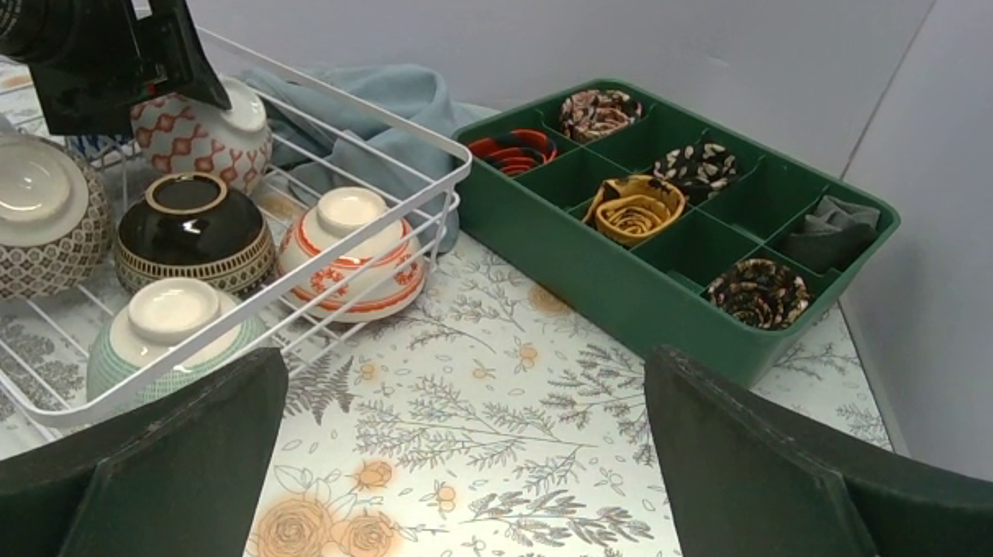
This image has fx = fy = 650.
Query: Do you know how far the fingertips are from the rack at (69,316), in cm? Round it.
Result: ~42 centimetres.
